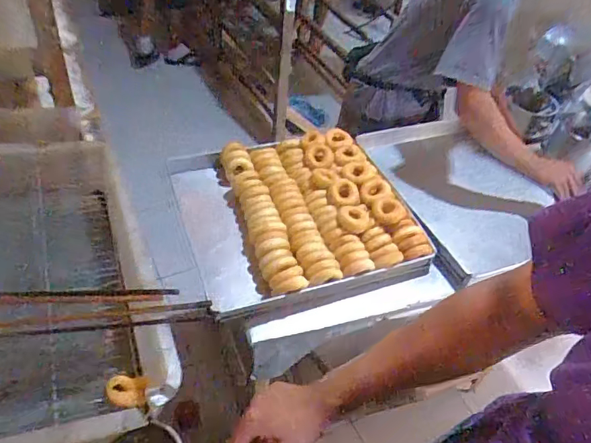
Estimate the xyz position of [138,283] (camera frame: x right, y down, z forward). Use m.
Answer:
(-0.319, 0.126, 0.968)

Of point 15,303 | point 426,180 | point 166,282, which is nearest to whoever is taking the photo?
point 15,303

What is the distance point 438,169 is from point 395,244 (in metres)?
0.458

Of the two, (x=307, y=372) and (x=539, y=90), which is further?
(x=539, y=90)

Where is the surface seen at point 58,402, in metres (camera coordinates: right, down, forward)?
(-0.377, 0.288, 0.761)

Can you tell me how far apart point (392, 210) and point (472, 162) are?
1.535ft

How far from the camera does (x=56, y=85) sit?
110.0cm

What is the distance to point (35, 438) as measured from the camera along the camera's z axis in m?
0.638

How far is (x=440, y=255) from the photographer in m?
1.039

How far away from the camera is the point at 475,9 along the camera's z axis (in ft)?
3.468

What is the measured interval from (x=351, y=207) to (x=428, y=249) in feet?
0.633

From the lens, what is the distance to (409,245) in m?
1.032

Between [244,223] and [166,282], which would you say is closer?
[166,282]

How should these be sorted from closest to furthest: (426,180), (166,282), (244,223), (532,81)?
1. (166,282)
2. (244,223)
3. (426,180)
4. (532,81)

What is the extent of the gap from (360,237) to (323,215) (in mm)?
98

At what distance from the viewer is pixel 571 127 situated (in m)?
2.140

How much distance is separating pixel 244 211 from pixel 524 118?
205.3 cm

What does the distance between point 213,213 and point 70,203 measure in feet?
0.999

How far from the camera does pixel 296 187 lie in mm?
1131

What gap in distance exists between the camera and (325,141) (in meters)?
1.238

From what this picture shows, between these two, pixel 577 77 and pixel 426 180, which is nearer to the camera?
pixel 426 180

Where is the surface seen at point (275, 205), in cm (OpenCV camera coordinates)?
(-4.6, -3.7, 107.6)

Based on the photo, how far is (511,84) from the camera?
242.7 centimetres
